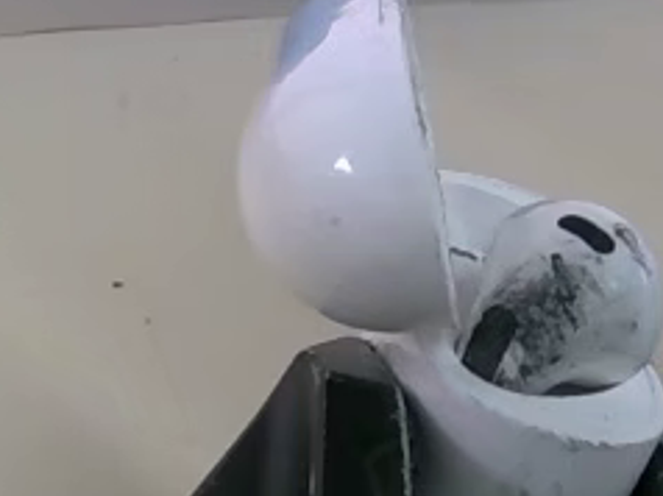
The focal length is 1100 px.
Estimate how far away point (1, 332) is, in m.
0.20
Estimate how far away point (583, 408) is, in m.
0.07
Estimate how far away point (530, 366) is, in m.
0.07
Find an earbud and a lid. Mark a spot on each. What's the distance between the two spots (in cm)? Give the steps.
Earbud: at (569, 302), depth ≈ 7.4 cm
Lid: at (341, 199), depth ≈ 6.7 cm
Offset across the image ≈ 1.6 cm
Depth offset = 7.4 - 6.7 = 0.7 cm
Straight-line distance = sqrt(offset across the image^2 + depth offset^2) = sqrt(1.6^2 + 0.7^2) = 1.7 cm
